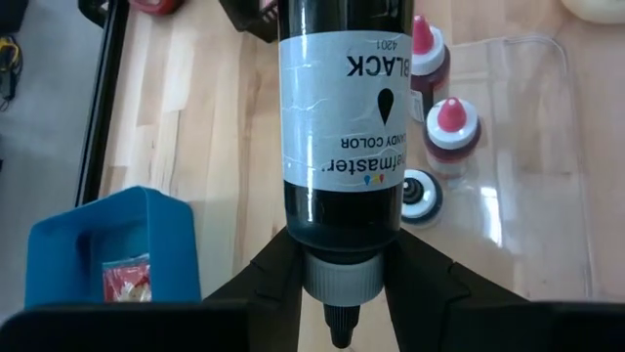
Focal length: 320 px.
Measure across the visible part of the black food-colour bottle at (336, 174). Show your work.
True size ≈ 3.1 cm
Edge pixels: (283, 174), (403, 174)
Apparent size = 403 − 283 = 120 px
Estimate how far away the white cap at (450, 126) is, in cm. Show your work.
True size ≈ 2.8 cm
Edge pixels: (446, 149), (457, 98)
Apparent size = √((457 − 446)² + (149 − 98)²) = 52 px
Depth = focal length × true size ÷ apparent size = 320 × 2.8 ÷ 52 = 17.2 cm
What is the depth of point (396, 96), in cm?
7.4
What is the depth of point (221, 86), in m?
0.38
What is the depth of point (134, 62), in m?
0.45
